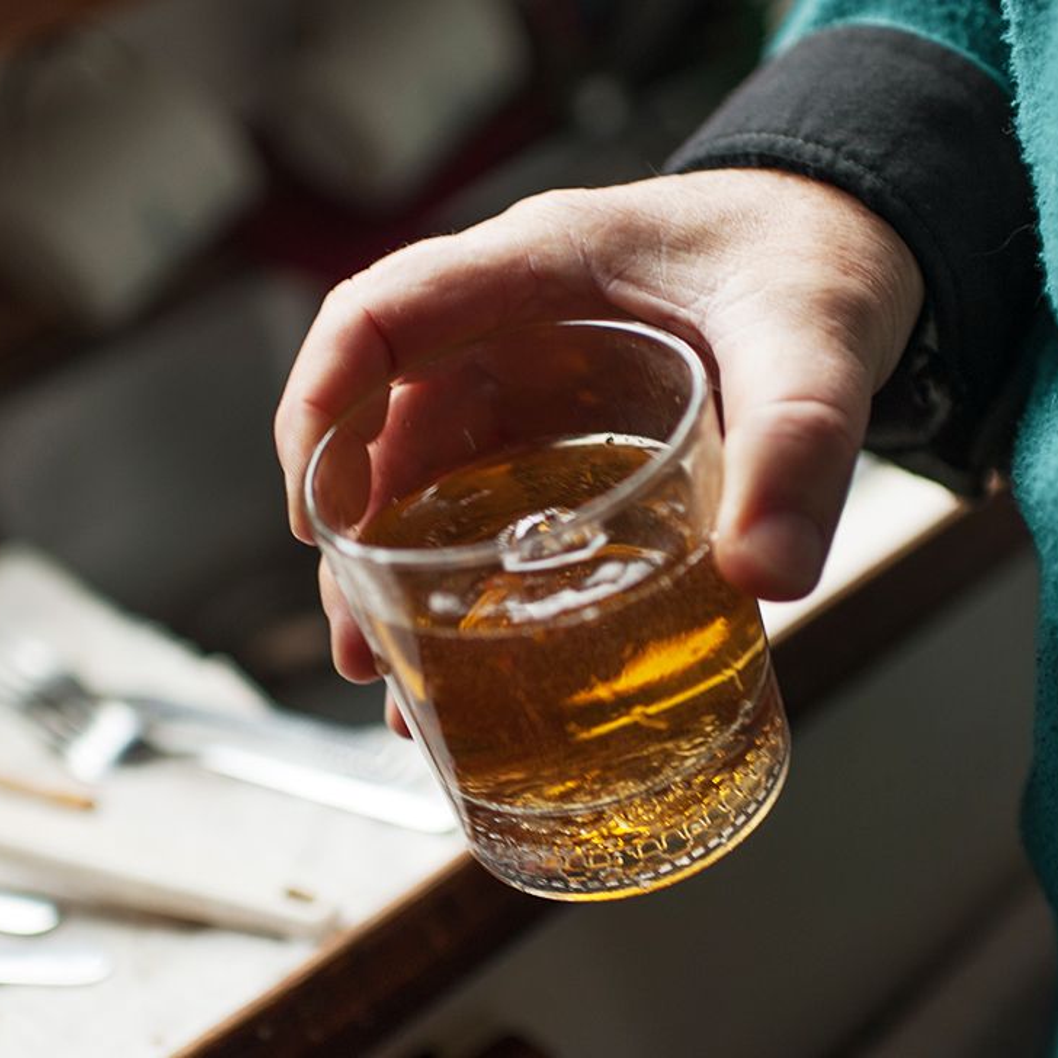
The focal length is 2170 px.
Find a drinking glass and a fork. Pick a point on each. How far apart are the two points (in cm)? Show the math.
Drinking glass: pixel (558, 603), depth ≈ 38.3 cm
Fork: pixel (220, 747), depth ≈ 59.9 cm
Offset across the image ≈ 10.3 cm
Depth offset = 59.9 − 38.3 = 21.6 cm
Total distance = √(offset across the image² + depth offset²) = √(10.3² + 21.6²) = 23.9 cm
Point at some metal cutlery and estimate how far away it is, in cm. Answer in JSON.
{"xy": [67, 853], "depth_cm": 53.9}
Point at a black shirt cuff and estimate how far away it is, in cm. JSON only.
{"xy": [932, 202], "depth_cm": 45.1}
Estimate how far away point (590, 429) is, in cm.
43.2
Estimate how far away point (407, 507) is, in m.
0.431
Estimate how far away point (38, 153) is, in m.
0.842
